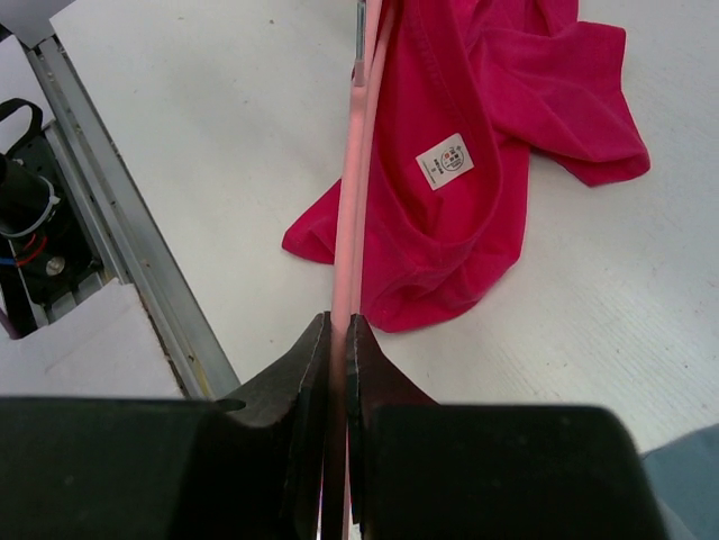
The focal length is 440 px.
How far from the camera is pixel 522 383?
11.29 inches

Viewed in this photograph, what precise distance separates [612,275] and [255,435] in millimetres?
312

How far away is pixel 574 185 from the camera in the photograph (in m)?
0.326

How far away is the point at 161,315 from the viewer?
37.2cm

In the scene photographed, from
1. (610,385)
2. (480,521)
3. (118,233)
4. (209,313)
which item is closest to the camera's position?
(480,521)

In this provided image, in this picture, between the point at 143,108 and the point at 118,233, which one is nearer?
the point at 118,233

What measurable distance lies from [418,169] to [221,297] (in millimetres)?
196

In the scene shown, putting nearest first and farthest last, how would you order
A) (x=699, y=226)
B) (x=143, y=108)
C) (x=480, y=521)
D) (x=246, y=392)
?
(x=480, y=521) < (x=246, y=392) < (x=699, y=226) < (x=143, y=108)

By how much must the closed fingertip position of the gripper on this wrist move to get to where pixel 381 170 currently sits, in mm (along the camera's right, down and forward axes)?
(19, -79, 110)

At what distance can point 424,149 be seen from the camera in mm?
255

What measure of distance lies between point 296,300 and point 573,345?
201 mm

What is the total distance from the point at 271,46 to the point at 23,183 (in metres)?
0.269

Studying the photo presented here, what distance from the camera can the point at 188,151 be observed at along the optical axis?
16.79 inches

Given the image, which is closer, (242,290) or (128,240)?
(242,290)

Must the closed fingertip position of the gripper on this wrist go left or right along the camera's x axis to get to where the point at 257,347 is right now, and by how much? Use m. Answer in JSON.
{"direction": "left", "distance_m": 0.072}

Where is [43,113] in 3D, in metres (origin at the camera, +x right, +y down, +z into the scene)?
(-0.362, -0.187, 0.497)

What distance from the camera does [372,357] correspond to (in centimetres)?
10.5

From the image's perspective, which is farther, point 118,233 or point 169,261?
point 118,233

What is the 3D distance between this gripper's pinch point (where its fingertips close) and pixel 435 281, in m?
0.142

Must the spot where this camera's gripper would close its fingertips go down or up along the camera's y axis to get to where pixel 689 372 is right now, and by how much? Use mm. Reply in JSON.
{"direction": "down", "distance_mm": 43}

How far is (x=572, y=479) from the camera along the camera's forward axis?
0.031m

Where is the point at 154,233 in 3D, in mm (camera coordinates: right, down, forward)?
(-192, -40, 409)

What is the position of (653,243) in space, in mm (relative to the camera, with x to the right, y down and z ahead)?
(201, -23, 299)

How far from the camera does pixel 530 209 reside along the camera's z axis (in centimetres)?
32.7

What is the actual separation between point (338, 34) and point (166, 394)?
369 millimetres

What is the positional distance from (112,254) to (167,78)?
0.206 m

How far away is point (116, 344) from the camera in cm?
36.7
